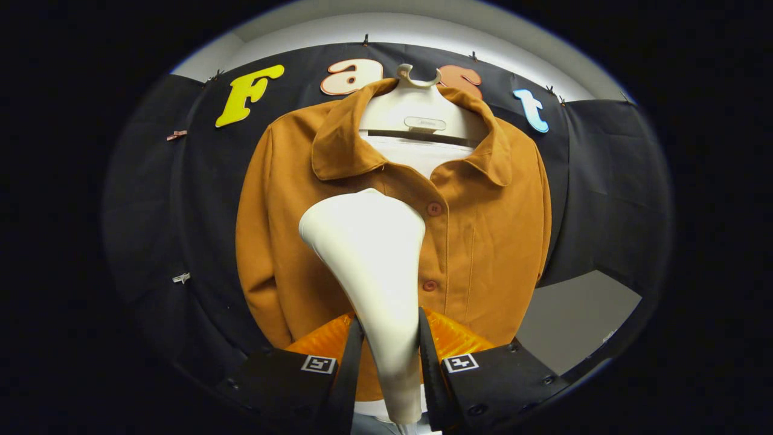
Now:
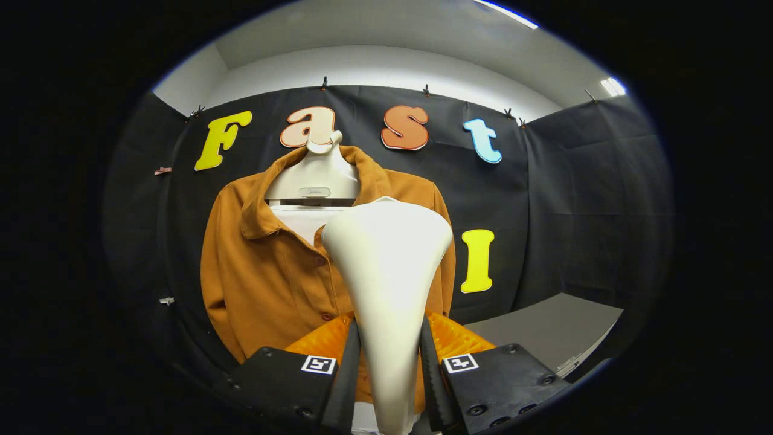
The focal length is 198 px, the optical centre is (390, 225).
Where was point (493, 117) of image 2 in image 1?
[538, 91]
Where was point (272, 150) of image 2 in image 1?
[310, 98]
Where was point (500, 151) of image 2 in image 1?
[547, 122]
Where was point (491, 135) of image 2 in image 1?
[539, 106]
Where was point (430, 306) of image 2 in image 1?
[531, 265]
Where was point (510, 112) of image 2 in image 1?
[552, 89]
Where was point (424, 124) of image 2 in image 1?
[477, 85]
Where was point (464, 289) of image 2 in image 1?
hidden
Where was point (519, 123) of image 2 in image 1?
[560, 101]
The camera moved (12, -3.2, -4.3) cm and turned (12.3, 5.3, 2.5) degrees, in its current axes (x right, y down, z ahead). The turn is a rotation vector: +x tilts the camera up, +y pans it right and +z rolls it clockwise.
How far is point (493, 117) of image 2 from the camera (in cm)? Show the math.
Match in image 1: (538, 91)
Lens distortion: too large to triangulate
Estimated depth ≈ 82.7 cm
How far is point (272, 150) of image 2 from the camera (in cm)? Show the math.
Match in image 1: (310, 98)
Lens distortion: too large to triangulate
Estimated depth ≈ 62.9 cm
